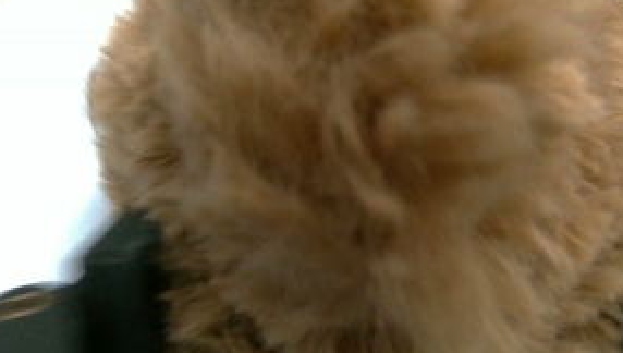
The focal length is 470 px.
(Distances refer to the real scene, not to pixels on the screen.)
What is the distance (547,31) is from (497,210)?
2.4 cm

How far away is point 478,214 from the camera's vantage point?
0.199 ft

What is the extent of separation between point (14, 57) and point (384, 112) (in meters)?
0.22

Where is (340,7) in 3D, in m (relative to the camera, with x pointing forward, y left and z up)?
(0.060, -0.004, 0.022)

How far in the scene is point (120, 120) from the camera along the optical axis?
8.0 cm

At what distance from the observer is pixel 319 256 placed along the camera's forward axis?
2.51 inches

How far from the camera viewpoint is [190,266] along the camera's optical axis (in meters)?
0.07

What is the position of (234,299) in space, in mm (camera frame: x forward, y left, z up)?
(71, 11, -18)

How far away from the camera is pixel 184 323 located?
7.5 centimetres

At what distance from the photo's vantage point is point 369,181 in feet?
0.20

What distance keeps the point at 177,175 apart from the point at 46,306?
0.082 feet

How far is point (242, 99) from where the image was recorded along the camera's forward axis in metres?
0.06

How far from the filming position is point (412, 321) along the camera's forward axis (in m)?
0.06

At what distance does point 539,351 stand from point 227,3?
66 millimetres

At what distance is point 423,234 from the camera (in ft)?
0.20

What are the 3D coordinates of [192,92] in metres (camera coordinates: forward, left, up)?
(0.067, 0.017, 0.012)

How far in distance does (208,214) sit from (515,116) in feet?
0.14

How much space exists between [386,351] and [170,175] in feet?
0.14
